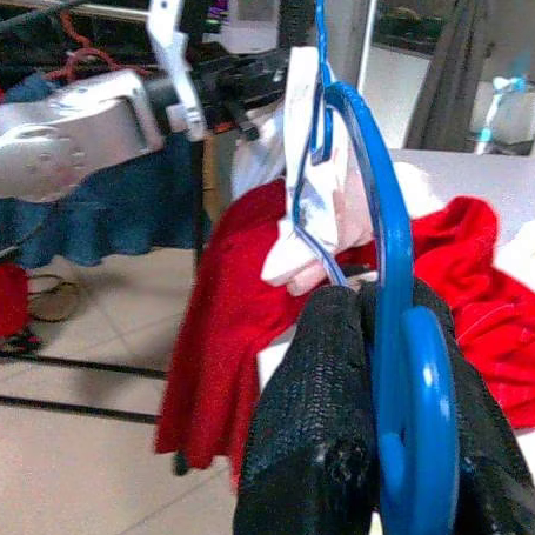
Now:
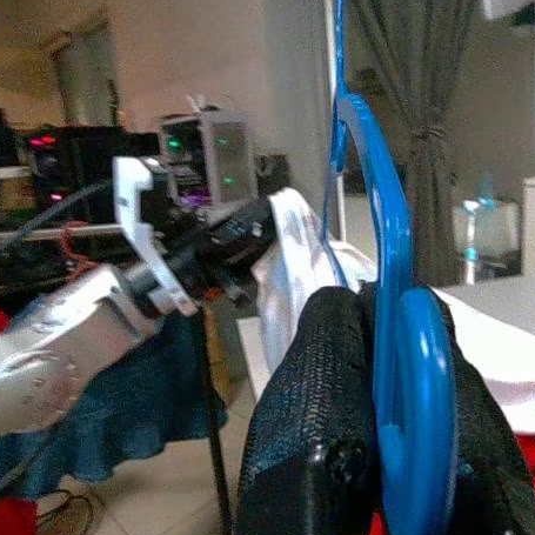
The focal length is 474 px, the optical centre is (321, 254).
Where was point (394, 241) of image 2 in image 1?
moved
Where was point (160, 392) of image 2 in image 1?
[152, 198]
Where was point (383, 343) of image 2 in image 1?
on the gripper
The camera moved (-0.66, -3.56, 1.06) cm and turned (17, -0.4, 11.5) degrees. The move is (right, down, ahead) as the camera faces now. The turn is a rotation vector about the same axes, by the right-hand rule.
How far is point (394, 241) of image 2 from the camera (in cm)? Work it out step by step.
Same point in image 1: it moved, so can't triangulate
Depth ≈ 6.9 cm
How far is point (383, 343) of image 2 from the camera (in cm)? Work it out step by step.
Same point in image 1: it moves with the camera, so can't triangulate
Depth ≈ 6.7 cm
